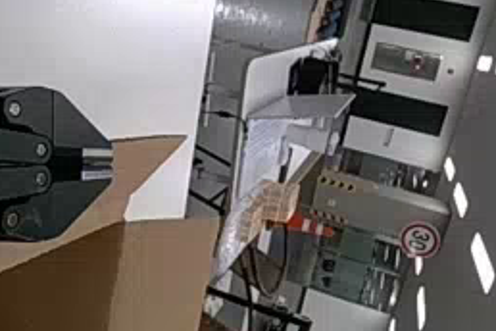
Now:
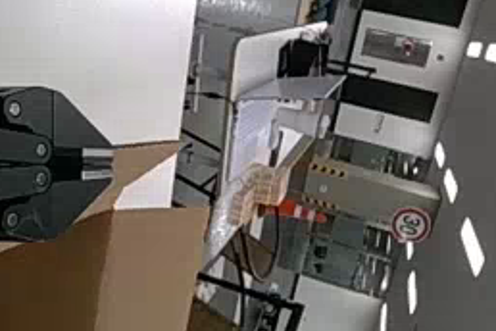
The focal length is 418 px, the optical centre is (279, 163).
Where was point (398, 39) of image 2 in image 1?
[408, 53]
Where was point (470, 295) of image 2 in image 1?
[480, 313]
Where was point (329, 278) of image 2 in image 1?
[337, 292]
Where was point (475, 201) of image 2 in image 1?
[486, 218]
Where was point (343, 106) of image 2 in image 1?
[352, 119]
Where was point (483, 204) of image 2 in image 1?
[494, 221]
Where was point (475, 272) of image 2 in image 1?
[486, 289]
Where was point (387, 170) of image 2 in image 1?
[396, 183]
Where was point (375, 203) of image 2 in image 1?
[384, 217]
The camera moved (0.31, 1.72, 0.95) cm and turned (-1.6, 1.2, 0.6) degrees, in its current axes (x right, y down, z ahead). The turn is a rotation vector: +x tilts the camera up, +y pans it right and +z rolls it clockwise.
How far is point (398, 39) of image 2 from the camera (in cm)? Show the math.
In image 1: (408, 53)
Lens distortion: small
Without the rotation = (408, 53) rotated by (1.6, -1.2, -0.6) degrees = (398, 40)
Shift in y = 40 - 39 = 1 px, too small to triangulate
Estimated depth ≈ 1016.4 cm
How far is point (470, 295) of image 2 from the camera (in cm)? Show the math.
In image 1: (480, 313)
Lens distortion: small
Without the rotation = (480, 313) rotated by (1.6, -1.2, -0.6) degrees = (469, 297)
Shift in y = 297 - 295 = 2 px, too small to triangulate
Estimated depth ≈ 502.0 cm
